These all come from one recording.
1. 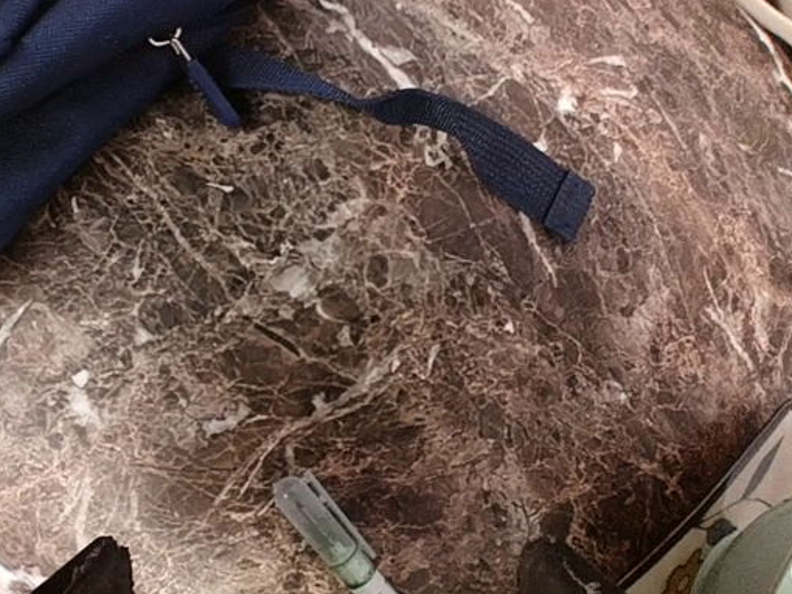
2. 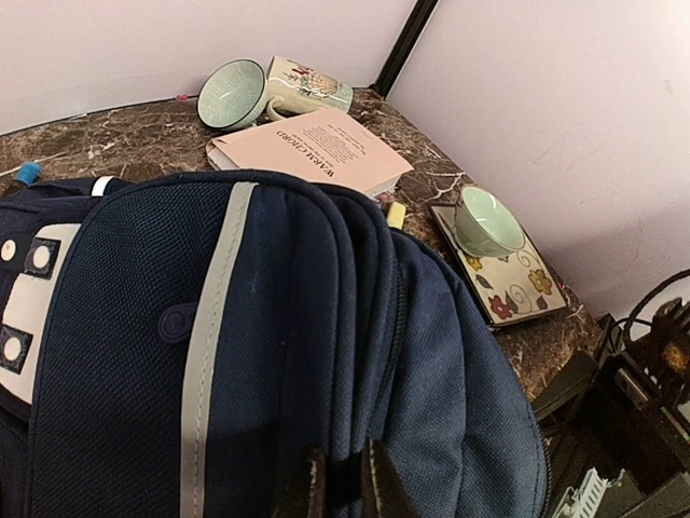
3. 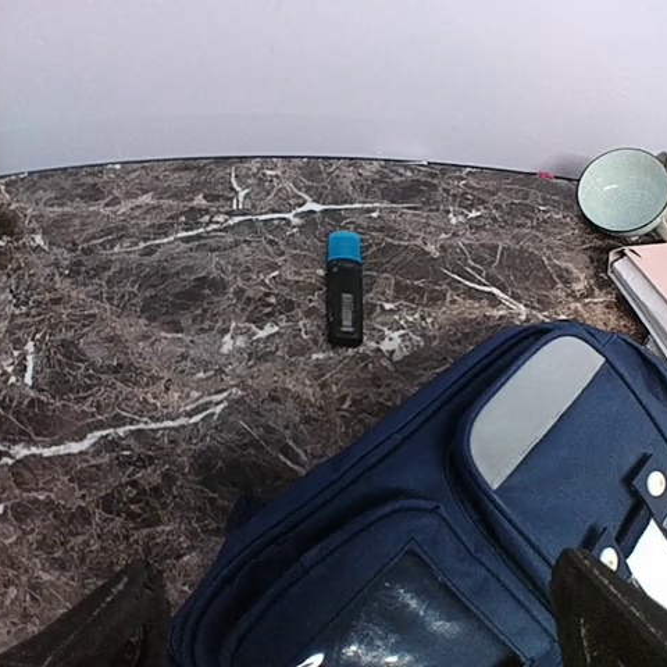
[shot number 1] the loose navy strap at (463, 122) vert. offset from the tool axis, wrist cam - Up by 6.7 cm
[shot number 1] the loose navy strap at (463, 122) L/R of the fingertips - Right
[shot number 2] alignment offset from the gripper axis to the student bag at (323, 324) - Left by 0.6 cm, up by 3.2 cm
